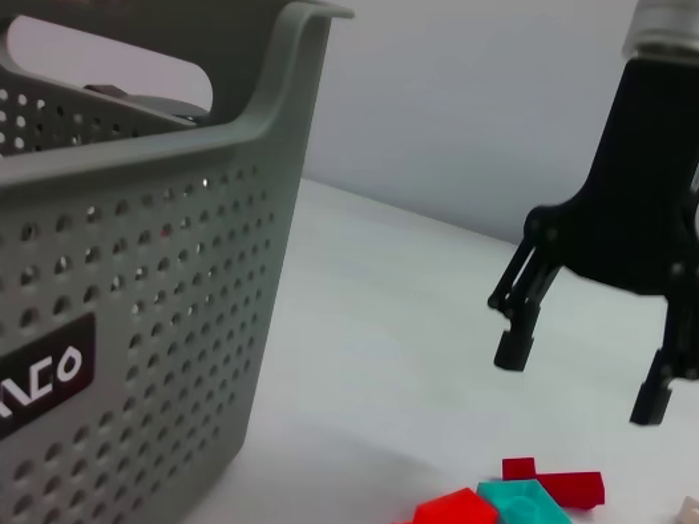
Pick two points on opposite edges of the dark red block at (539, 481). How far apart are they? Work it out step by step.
Physical span ≈ 4.9 cm
Edges: (502, 473), (605, 495)
Apparent span = √((605 - 502)² + (495 - 473)²) = 105 px
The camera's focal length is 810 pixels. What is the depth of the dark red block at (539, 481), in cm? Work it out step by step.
Distance from the camera = focal length · physical span / apparent span = 810 · 4.9 / 105 = 37.8 cm
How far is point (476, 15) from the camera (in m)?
0.78
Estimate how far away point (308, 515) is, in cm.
33.7
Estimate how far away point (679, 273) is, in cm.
32.4
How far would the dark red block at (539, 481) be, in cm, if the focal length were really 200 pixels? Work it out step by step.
Distance from the camera = focal length · physical span / apparent span = 200 · 4.9 / 105 = 9.3 cm
